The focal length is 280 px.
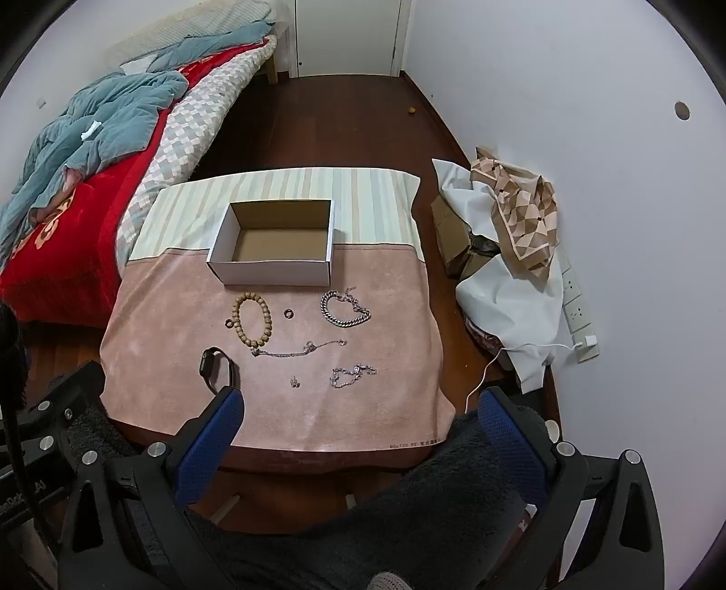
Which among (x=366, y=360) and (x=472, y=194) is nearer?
(x=366, y=360)

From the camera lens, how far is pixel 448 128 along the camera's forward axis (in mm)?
1314

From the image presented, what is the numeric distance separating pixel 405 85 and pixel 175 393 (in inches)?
97.98

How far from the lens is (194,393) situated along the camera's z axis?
34.9cm

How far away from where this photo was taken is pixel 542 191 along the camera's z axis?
70.8 cm

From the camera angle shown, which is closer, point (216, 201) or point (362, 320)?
point (362, 320)

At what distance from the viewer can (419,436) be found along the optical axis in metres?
0.35

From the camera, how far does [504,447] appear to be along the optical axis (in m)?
0.08

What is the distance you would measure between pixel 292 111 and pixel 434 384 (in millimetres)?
1821

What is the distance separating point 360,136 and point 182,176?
3.506ft

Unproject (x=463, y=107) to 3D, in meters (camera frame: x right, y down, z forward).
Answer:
(0.521, -1.025, 1.088)

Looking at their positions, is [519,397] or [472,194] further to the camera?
[472,194]

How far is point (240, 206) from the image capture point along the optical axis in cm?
41.8

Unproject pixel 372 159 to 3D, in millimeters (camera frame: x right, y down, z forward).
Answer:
(56, -734, 1246)

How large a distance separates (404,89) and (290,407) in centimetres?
231.4

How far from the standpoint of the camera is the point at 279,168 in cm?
118.7

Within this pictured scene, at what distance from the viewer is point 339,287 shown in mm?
434
